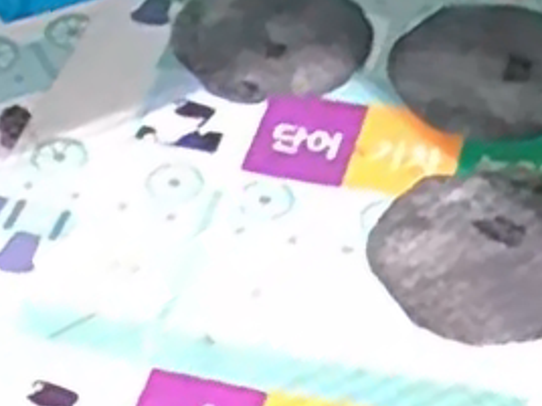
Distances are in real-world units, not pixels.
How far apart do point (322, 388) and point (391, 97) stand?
0.893 feet

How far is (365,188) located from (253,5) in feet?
0.743

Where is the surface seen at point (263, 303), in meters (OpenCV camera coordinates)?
(-0.004, 0.063, 0.801)

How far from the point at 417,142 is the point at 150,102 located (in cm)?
19.8

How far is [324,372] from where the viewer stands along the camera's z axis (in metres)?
0.752

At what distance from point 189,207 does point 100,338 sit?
12.4 cm

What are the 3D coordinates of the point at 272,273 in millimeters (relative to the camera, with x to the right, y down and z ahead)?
(1, 45, 821)

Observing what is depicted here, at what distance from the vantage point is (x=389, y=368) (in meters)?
0.753

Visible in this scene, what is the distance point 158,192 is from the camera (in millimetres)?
871

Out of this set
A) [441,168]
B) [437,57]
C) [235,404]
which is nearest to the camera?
[235,404]

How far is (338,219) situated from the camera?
2.780 feet

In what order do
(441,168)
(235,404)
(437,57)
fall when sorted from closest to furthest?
(235,404) < (441,168) < (437,57)

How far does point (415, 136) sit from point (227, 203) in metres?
0.143

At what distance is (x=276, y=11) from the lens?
100.9cm

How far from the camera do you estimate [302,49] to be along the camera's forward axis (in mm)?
975

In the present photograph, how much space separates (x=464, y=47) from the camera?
0.970 m

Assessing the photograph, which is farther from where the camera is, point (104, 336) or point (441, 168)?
point (441, 168)

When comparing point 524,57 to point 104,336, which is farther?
point 524,57

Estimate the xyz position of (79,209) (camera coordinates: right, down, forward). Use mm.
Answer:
(-129, 4, 860)

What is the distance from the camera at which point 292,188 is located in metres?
0.871

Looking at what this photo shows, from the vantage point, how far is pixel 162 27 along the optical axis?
3.269ft

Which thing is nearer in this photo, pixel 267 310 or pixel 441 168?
pixel 267 310

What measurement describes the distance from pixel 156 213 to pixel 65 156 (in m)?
0.085
